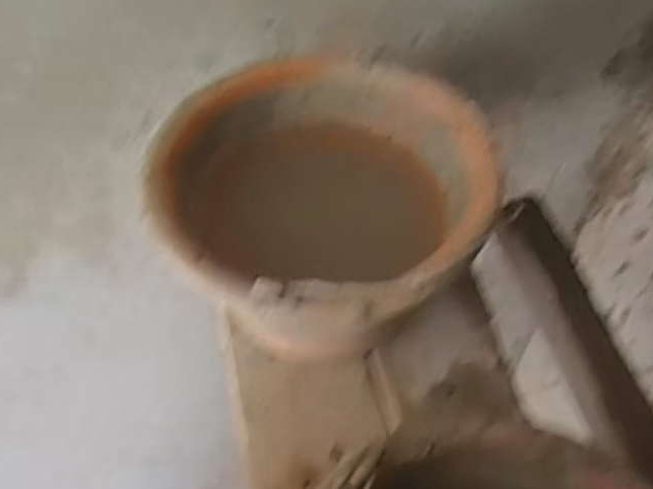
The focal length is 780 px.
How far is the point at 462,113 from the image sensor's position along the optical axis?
23.42 inches

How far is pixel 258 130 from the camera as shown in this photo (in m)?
0.636

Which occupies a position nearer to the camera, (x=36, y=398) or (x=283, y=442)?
(x=283, y=442)

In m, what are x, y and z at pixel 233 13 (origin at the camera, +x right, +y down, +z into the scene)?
(-0.083, -0.205, 0.687)

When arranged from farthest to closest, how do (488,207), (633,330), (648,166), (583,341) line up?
1. (633,330)
2. (648,166)
3. (583,341)
4. (488,207)

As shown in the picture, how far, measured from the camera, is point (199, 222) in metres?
0.634

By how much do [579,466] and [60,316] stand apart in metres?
0.743

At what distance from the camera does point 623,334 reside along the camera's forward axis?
3.400ft

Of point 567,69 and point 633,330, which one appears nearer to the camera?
point 567,69

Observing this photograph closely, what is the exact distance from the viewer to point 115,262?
3.024 ft

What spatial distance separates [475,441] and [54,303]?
0.682 metres

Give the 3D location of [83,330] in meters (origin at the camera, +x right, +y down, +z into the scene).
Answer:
(-0.325, 0.115, 1.036)

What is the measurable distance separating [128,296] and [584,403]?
1.920 ft

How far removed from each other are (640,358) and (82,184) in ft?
2.383

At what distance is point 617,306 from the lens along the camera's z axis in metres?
1.037

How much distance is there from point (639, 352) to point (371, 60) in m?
0.608

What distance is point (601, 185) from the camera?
1025mm

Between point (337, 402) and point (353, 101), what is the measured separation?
0.253 meters

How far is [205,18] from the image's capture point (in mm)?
682

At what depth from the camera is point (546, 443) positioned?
0.443 m

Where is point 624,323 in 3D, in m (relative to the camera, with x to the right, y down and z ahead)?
(0.393, 0.104, 1.032)

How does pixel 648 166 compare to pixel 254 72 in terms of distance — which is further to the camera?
pixel 648 166

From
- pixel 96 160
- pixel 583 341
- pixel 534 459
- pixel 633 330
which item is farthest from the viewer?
pixel 633 330
